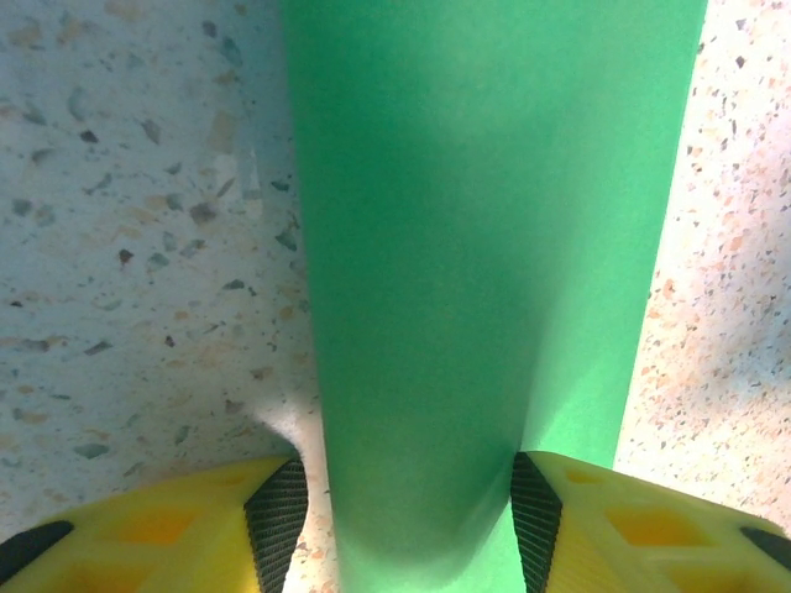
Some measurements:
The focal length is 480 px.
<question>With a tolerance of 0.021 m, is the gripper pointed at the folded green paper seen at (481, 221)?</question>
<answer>No</answer>
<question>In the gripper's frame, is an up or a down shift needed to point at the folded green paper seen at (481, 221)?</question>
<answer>Up</answer>
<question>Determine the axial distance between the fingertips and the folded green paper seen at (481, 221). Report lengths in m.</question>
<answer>About 0.011 m</answer>
